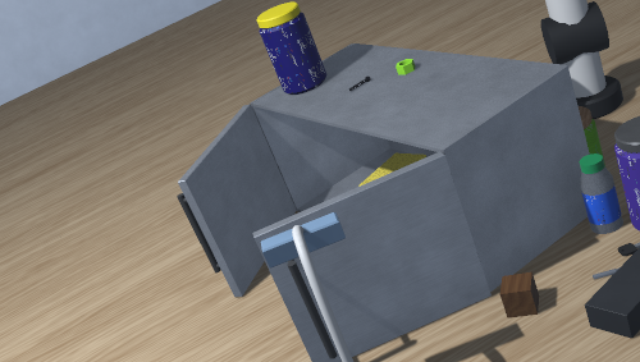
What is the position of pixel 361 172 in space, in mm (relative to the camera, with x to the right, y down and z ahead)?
(76, -16, 1614)

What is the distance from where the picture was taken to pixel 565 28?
1.432m

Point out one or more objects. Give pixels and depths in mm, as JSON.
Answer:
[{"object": "bottle", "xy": [599, 195], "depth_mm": 1156}, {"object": "cube", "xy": [520, 294], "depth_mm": 1077}]

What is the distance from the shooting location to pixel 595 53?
1459mm

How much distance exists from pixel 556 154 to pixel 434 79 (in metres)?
0.214

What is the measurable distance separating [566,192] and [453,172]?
0.682 ft

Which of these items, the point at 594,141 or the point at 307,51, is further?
the point at 307,51

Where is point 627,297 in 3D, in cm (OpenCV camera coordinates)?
(35.2, 13.3, 100.0)

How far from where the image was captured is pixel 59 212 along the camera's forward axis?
2.013 meters

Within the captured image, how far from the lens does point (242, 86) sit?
235.1 cm

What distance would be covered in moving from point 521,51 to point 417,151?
42.9cm

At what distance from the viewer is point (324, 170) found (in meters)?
1.591

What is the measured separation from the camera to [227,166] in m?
1.397

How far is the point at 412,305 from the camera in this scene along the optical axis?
113.0 cm

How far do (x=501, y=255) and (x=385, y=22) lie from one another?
1.338 m

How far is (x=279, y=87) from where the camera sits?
1.509 m
